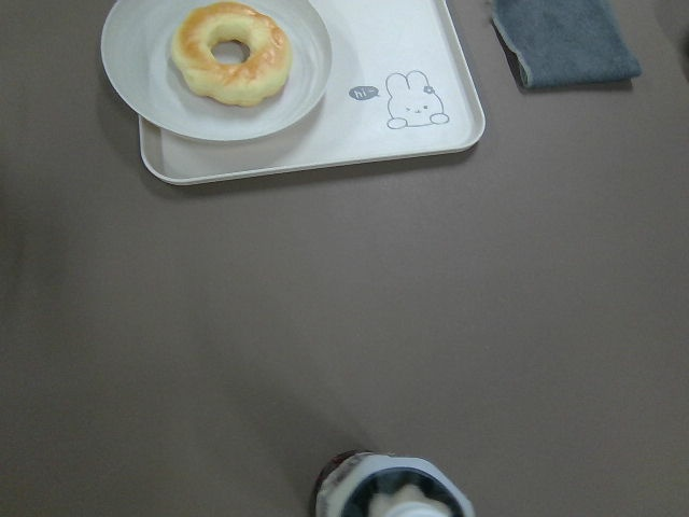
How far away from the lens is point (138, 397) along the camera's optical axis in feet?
1.20

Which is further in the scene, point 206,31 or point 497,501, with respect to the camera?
point 206,31

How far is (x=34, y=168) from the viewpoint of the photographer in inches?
16.60

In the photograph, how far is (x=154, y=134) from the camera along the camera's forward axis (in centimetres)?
43.7

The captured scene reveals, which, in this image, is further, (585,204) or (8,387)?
(585,204)

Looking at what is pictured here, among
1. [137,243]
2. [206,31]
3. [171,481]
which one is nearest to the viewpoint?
[171,481]

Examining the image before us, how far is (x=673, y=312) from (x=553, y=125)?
0.658ft

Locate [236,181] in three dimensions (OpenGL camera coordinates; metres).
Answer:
(-0.094, 0.069, -0.433)

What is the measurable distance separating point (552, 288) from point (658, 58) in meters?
0.30

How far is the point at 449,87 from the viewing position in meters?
0.49

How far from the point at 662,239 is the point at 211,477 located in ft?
1.40

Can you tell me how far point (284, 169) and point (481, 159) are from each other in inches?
7.16

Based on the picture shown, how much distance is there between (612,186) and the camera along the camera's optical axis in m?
0.46

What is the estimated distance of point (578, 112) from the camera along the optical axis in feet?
1.61

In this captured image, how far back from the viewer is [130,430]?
1.172 ft

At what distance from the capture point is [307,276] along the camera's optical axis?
409 millimetres

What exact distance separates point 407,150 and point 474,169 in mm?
64

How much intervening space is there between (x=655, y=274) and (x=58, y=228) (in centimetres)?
50.5

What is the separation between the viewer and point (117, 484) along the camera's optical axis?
34.5cm

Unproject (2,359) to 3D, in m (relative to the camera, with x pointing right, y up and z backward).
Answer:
(-0.252, -0.072, -0.367)

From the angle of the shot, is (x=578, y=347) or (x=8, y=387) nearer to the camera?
(x=8, y=387)

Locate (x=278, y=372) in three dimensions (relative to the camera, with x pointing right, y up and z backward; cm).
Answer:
(-5.1, -8.4, -38.0)

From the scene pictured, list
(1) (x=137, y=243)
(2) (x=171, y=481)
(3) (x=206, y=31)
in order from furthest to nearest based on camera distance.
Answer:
(3) (x=206, y=31)
(1) (x=137, y=243)
(2) (x=171, y=481)
